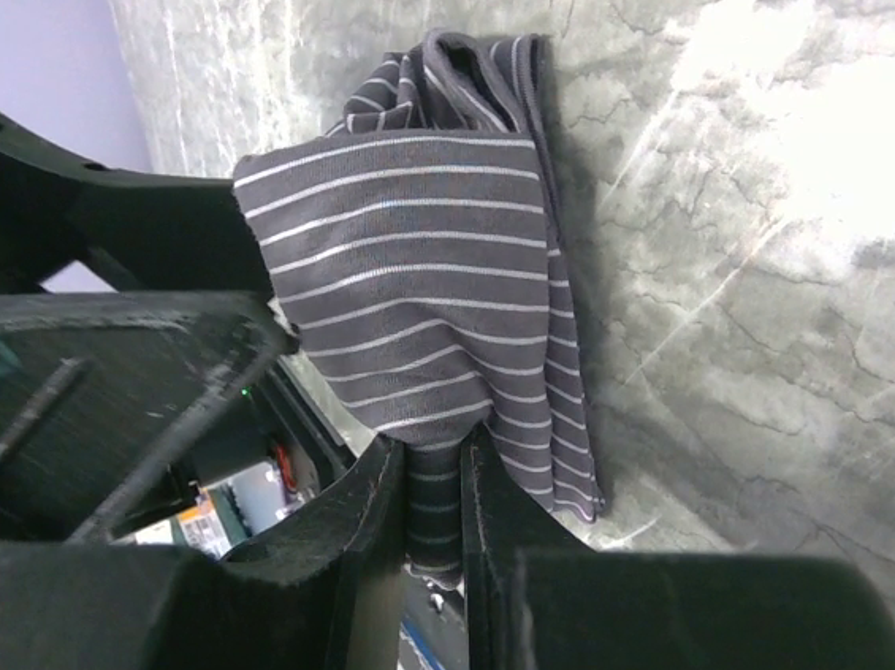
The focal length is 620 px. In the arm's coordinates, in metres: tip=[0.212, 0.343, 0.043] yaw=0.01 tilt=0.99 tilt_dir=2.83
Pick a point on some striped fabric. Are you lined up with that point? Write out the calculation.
Striped fabric: pixel (404, 227)
Where the gripper would land if lowered straight down: (547, 385)
Offset right in the image: about -0.002 m
Offset up in the image: about 0.052 m
Image right, in the arm's axes = (cos(yaw), sin(yaw)) = (cos(0.01), sin(0.01)) = (1.000, 0.010)
Image up, in the arm's axes = (-sin(yaw), cos(yaw)) = (-0.010, 1.000)
Move = offset right * image right + offset up * image up = -0.002 * (1.000, 0.010) + 0.052 * (-0.010, 1.000) = (-0.003, 0.052) m
Target = tip + move = (0.212, 0.343) + (-0.003, 0.052) = (0.209, 0.395) m
Length of the move = sqrt((-0.003)^2 + 0.052^2) = 0.052 m
Lined up (within 0.02 m)? 0.052 >= 0.02, so no
